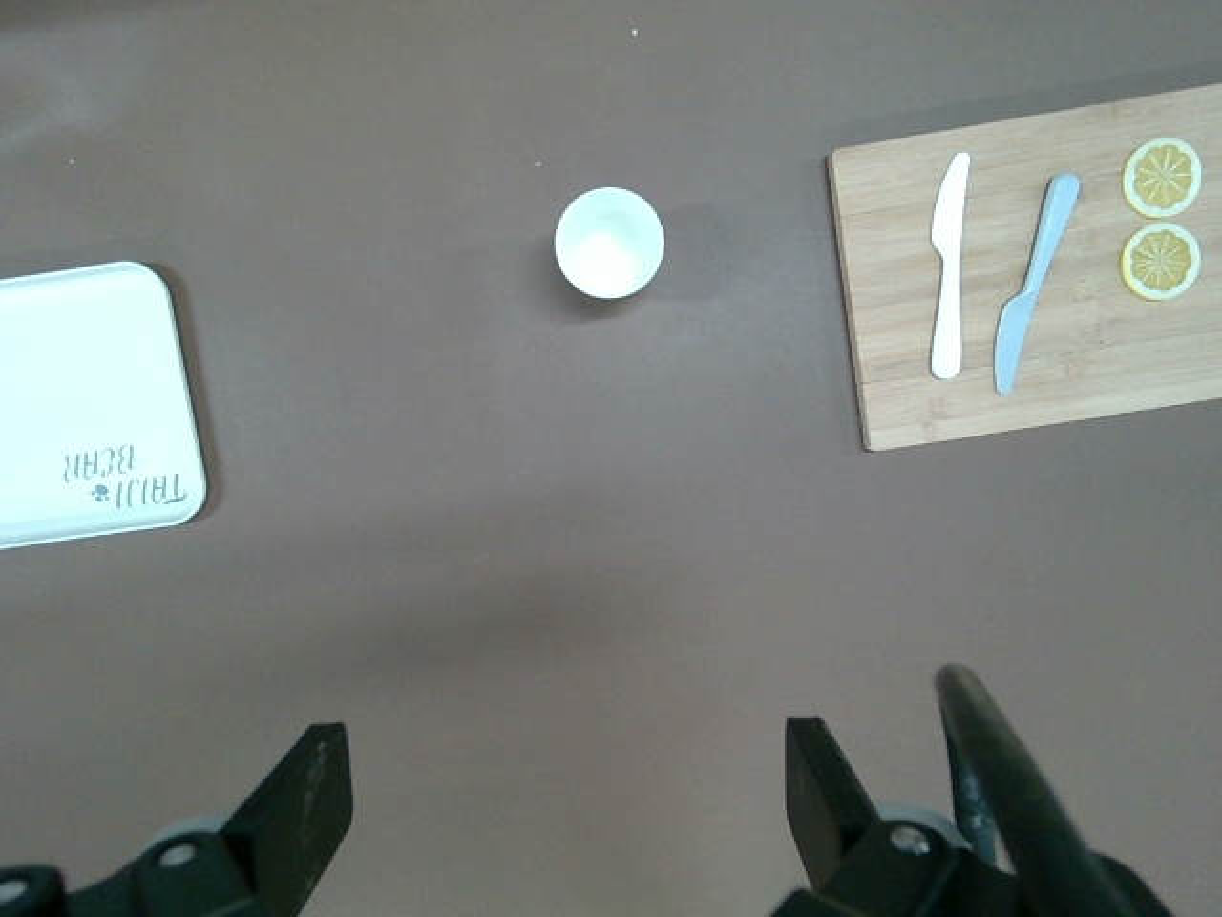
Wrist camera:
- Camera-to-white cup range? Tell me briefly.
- Around 548 mm.
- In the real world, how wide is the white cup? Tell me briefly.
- About 77 mm across.
